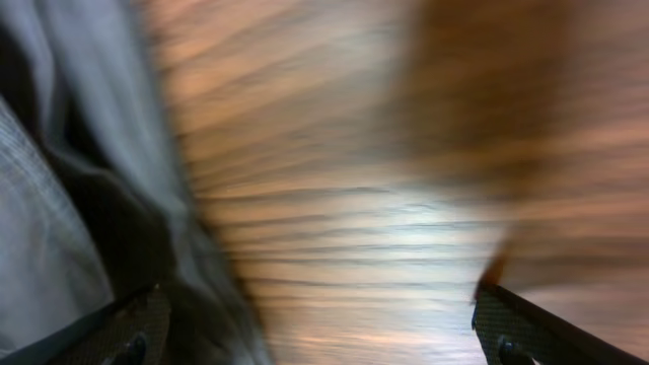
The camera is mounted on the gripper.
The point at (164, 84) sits 9.1 cm from the camera.
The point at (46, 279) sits 14.0 cm from the camera.
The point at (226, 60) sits 8.3 cm from the camera.
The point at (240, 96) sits 8.7 cm from the camera.
